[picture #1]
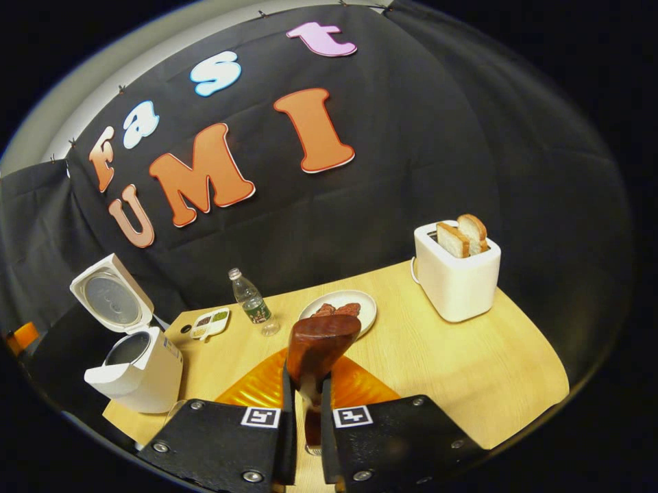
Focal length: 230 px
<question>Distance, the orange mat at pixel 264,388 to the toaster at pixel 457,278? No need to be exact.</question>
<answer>13 inches</answer>
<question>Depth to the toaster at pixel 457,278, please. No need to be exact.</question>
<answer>12 inches</answer>
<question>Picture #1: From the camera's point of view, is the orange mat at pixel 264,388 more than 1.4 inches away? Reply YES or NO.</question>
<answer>YES</answer>
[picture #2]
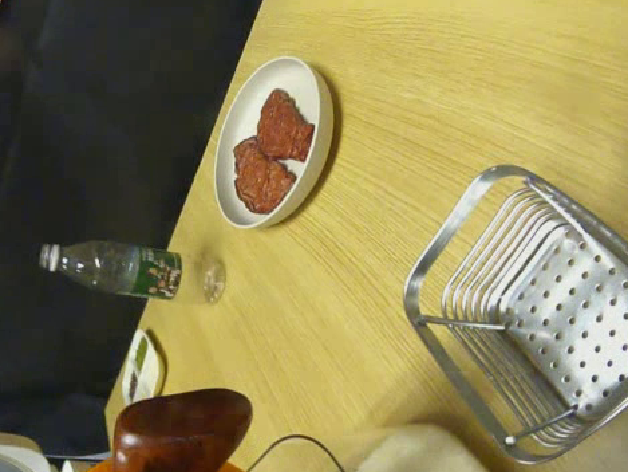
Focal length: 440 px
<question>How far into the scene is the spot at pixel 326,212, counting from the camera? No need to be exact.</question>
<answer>16 inches</answer>
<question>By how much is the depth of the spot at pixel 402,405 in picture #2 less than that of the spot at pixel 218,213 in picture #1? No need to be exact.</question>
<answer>13 inches</answer>
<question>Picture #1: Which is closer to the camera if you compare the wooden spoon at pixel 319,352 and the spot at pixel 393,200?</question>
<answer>The wooden spoon at pixel 319,352</answer>
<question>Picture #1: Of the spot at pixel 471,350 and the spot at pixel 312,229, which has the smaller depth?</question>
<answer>The spot at pixel 471,350</answer>
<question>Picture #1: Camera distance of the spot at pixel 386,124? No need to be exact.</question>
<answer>18 inches</answer>
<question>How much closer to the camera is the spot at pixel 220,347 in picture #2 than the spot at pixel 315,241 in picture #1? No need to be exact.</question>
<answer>4 inches</answer>
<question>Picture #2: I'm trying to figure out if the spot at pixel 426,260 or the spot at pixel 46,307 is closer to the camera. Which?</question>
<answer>The spot at pixel 426,260</answer>
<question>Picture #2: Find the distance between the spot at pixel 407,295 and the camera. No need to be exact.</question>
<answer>12 inches</answer>
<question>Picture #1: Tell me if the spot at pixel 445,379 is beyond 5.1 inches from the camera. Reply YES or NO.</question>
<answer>YES</answer>
